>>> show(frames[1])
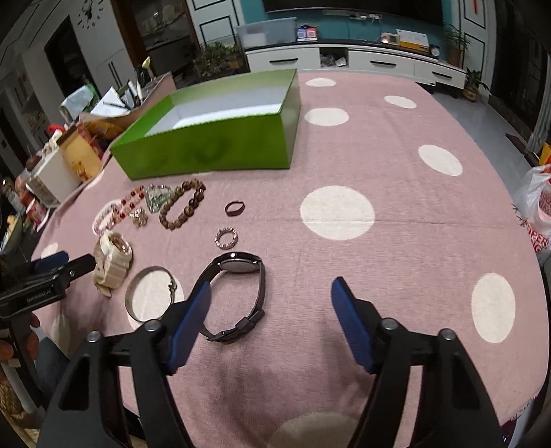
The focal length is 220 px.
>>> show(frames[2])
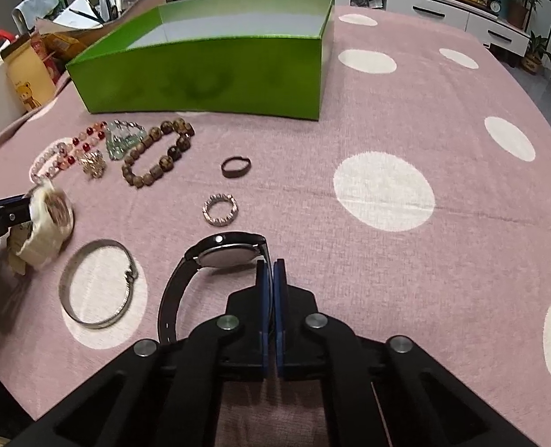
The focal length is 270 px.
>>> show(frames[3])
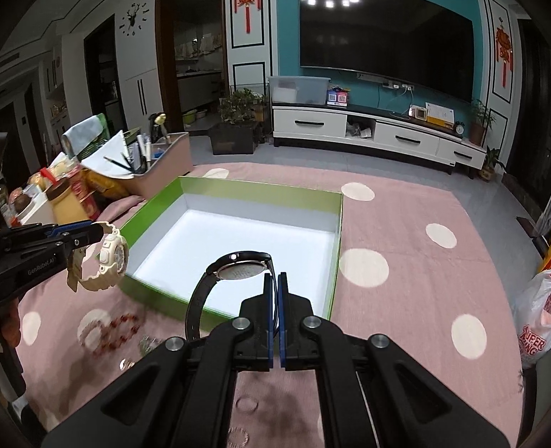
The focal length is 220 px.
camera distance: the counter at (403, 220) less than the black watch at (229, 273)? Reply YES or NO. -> NO
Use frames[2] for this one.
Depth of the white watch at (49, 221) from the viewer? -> around 14.1 cm
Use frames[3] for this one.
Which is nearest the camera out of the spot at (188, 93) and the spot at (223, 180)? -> the spot at (223, 180)
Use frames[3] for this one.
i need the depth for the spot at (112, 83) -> around 252.2 cm
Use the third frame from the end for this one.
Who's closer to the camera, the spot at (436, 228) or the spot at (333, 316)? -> the spot at (333, 316)
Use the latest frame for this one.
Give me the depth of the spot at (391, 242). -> around 31.6 cm
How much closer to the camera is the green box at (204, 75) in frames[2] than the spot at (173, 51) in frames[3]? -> 163.4 cm
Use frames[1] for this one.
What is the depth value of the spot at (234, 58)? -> around 154.5 cm
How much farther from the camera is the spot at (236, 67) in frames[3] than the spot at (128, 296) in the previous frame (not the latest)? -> 154.1 cm
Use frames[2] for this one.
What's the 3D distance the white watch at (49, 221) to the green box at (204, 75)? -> around 16.5 cm
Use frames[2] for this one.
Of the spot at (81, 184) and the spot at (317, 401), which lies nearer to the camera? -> the spot at (317, 401)
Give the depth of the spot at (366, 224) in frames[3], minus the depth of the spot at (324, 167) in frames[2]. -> 16.7 cm
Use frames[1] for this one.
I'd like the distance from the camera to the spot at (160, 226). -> around 23.3 cm
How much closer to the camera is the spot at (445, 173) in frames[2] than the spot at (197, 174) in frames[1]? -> 10.3 cm
